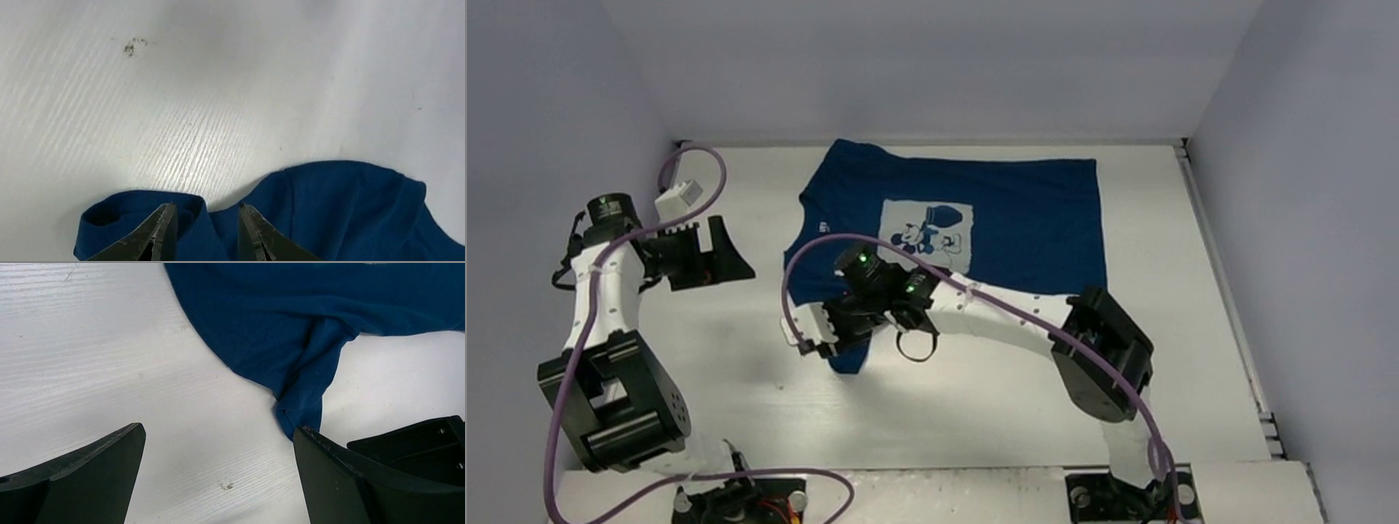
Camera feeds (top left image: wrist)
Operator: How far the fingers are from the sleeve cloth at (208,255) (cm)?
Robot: 11.0 cm.
